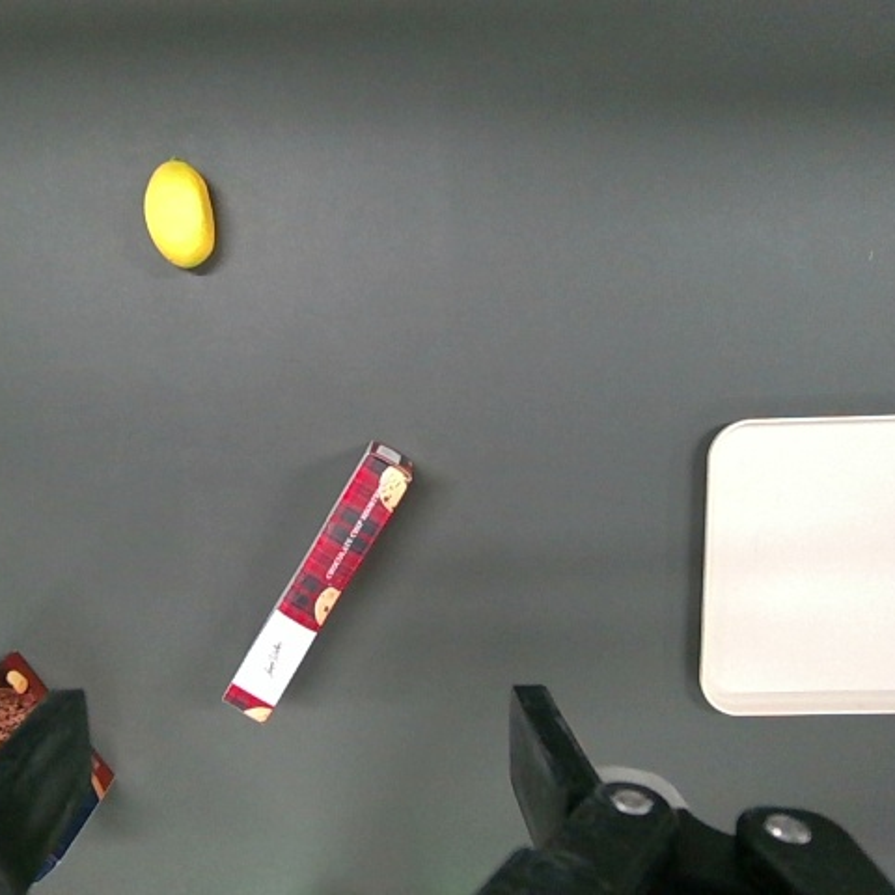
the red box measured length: 0.24 meters.
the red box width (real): 0.04 meters.
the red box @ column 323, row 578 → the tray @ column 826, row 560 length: 0.44 meters.
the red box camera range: 0.56 meters.
